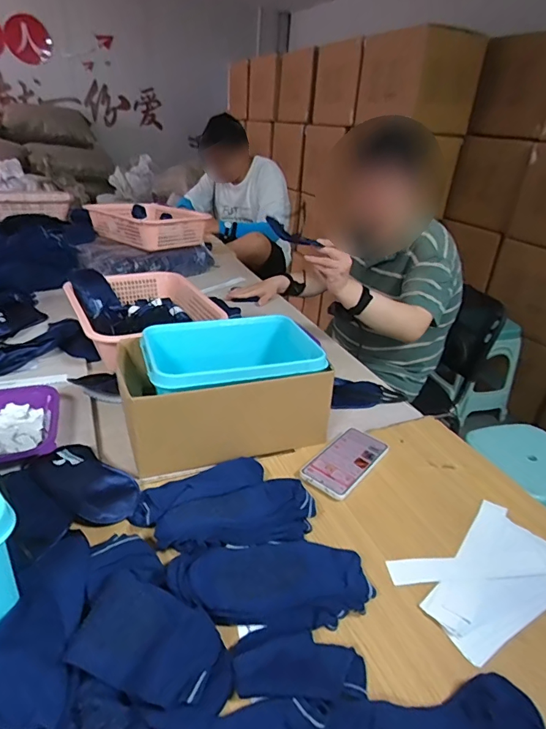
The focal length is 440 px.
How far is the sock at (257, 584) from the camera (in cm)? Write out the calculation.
Edges: (167, 584), (371, 584)
Actual size ≈ 23.9 cm
Size in the image = 371 − 167 = 204 px
Depth = focal length × actual size / size in the image = 440 × 23.9 / 204 = 51.5 cm
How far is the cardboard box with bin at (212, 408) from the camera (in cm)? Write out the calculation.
Edges: (123, 409), (332, 370)
Actual size ≈ 36.0 cm
Size in the image = √((332 − 123)² + (409 − 370)²) = 213 px
Depth = focal length × actual size / size in the image = 440 × 36.0 / 213 = 74.4 cm
